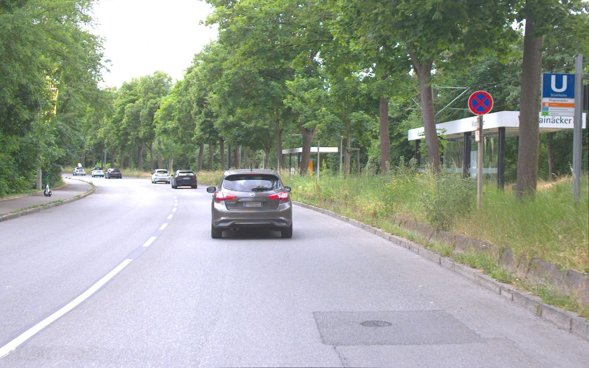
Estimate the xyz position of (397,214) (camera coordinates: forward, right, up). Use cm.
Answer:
(2513, 250, -82)

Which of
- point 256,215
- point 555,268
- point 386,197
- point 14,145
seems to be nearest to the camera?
point 555,268

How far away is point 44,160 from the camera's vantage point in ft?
182

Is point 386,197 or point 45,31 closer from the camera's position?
point 386,197

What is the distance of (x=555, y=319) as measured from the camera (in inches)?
415

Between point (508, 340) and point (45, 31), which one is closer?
point (508, 340)

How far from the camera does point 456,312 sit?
457 inches

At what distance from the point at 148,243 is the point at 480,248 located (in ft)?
29.7

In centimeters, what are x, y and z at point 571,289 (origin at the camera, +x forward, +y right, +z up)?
(1101, 292, -114)

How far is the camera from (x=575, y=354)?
349 inches

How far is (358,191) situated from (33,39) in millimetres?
12302

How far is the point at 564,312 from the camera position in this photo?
34.2ft

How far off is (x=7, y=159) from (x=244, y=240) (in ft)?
80.6

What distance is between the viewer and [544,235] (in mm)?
13331

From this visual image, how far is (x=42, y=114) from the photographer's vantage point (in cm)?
4130

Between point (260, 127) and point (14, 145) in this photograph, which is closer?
point (14, 145)

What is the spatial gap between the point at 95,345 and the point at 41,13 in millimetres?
34364

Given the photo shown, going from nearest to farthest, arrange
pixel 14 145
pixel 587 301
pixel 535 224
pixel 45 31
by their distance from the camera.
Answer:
pixel 587 301 → pixel 535 224 → pixel 45 31 → pixel 14 145

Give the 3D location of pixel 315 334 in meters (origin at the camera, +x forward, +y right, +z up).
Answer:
(10.03, 0.22, -1.46)

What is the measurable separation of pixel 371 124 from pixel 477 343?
3152 cm

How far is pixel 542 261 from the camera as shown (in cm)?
1312

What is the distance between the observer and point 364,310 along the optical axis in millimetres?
11751

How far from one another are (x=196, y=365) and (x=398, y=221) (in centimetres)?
1519
